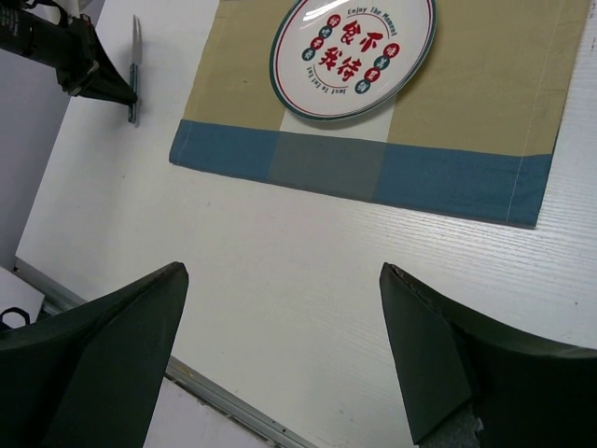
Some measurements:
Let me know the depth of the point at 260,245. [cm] The camera is 44.0 cm from the point at 260,245.
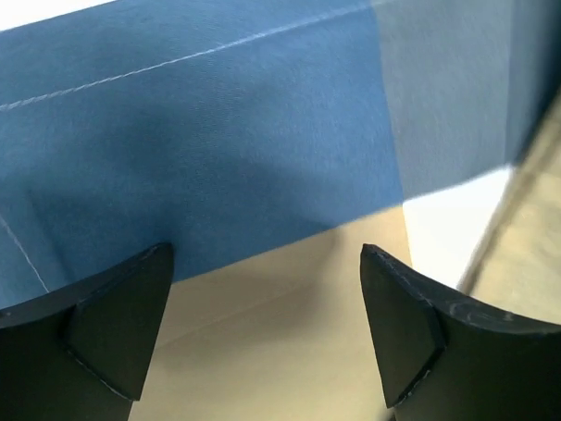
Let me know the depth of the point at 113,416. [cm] The camera is 9.8 cm from the point at 113,416.
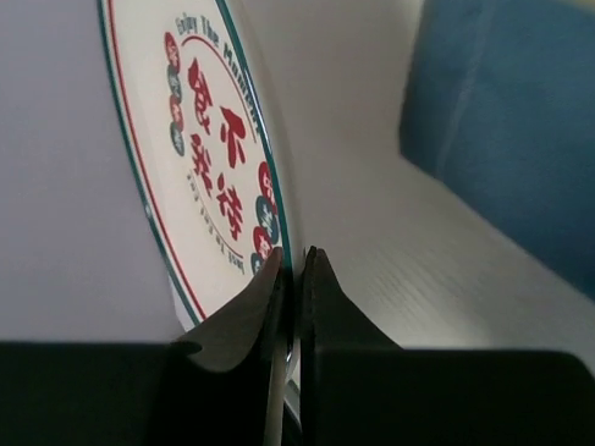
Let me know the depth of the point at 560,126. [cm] The camera is 11.6 cm from the point at 560,126.
